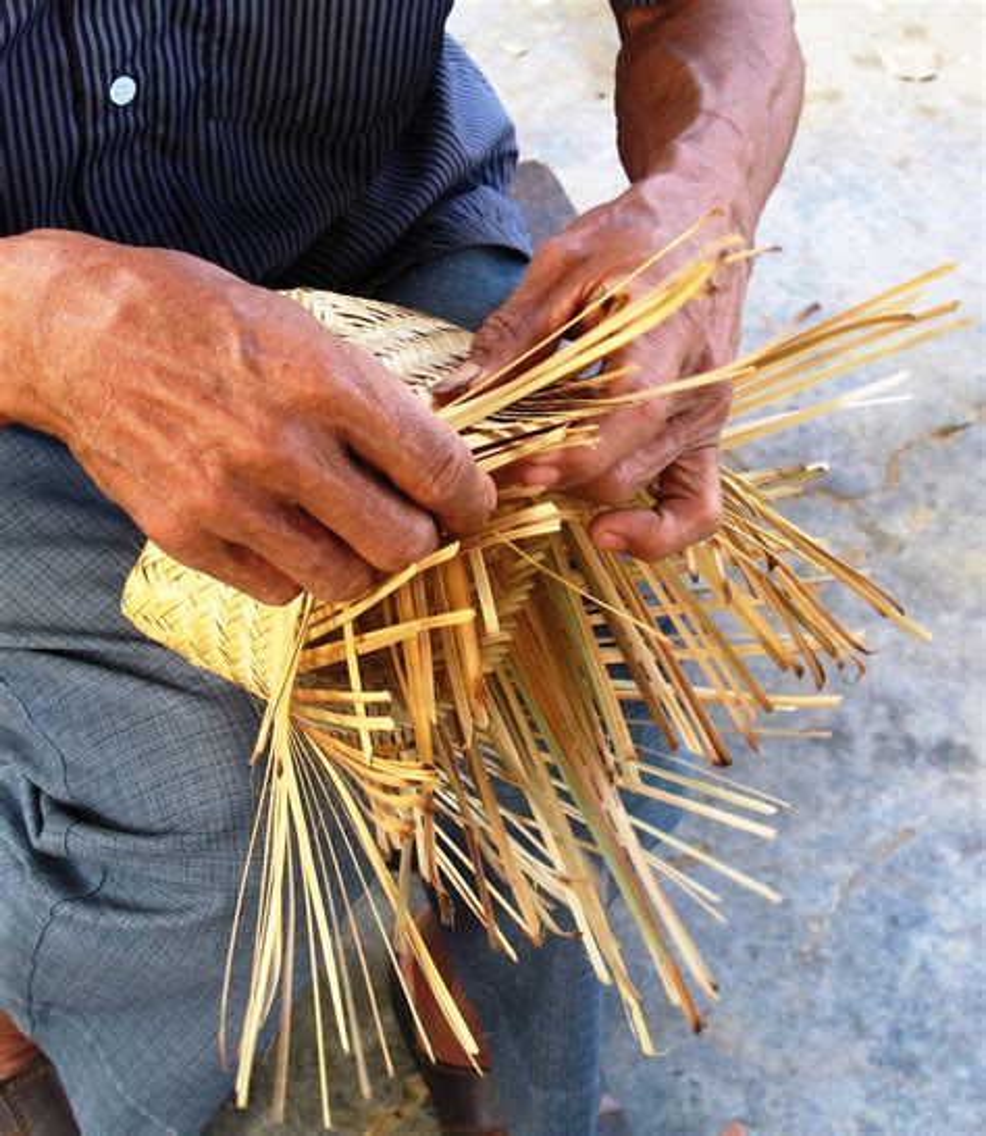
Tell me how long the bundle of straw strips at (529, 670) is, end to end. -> 360 mm
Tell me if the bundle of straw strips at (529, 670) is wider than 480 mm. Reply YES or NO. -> NO
